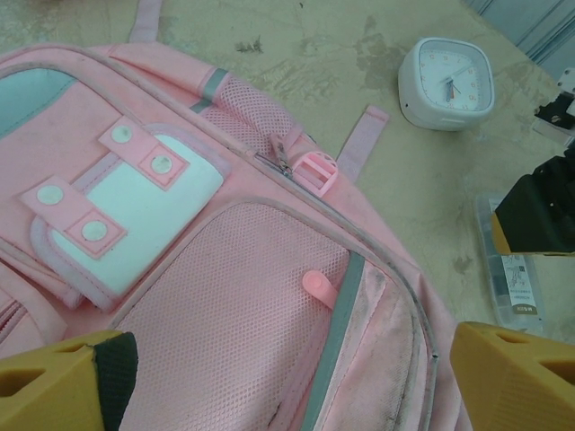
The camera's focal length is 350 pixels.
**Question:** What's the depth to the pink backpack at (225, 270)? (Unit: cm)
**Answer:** about 20.2 cm

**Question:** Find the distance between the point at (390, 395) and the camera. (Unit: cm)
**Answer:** about 18.5 cm

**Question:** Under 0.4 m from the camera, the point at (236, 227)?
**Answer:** yes

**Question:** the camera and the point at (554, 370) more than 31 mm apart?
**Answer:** yes

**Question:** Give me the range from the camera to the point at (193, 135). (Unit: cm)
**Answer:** about 25.1 cm

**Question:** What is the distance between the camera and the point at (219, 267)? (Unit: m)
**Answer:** about 0.203 m

